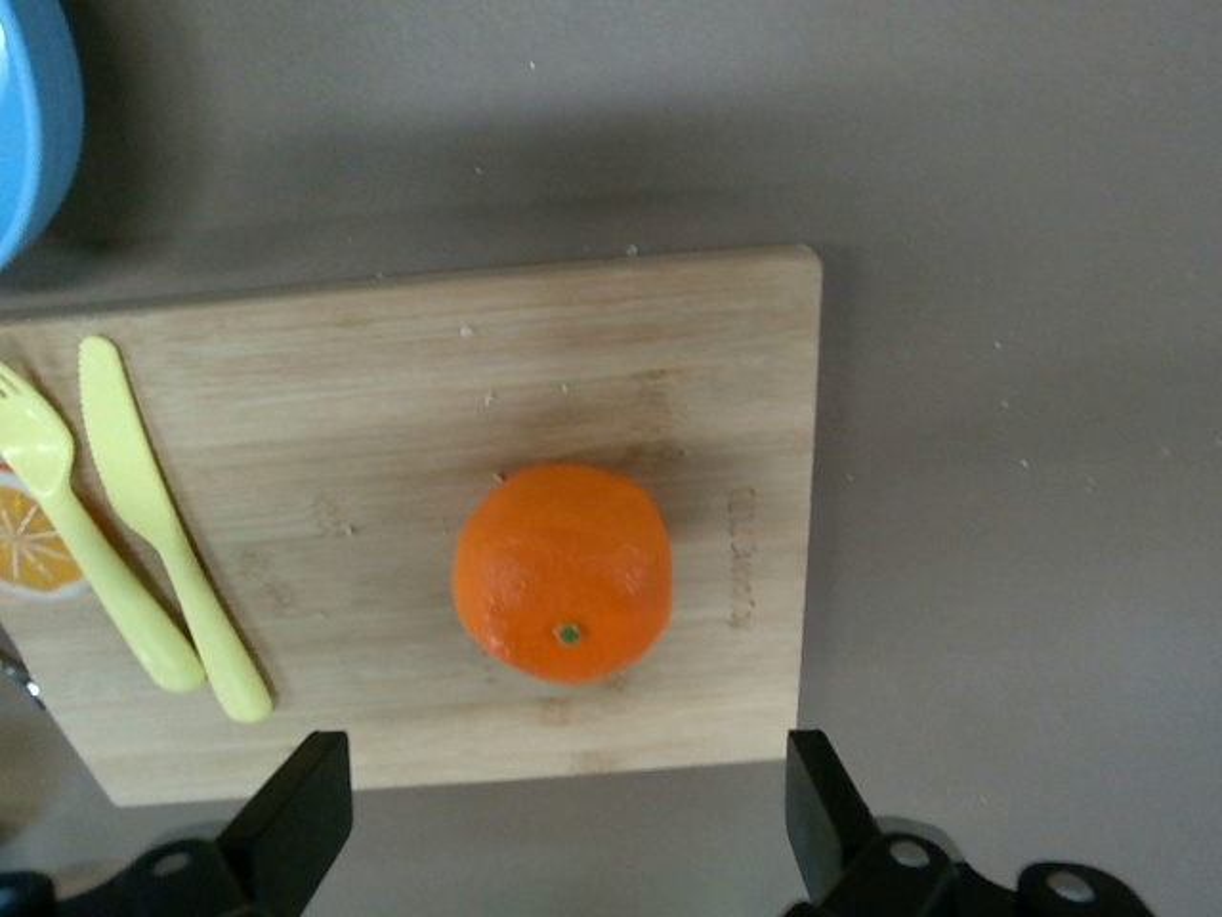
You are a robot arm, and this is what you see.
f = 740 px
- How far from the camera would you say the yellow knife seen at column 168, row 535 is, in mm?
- Approx. 272mm.
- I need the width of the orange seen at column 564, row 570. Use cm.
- Approx. 7.1cm.
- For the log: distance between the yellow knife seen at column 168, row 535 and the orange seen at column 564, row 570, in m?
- Approx. 0.158m.
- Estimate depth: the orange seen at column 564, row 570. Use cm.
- Approx. 22.3cm.
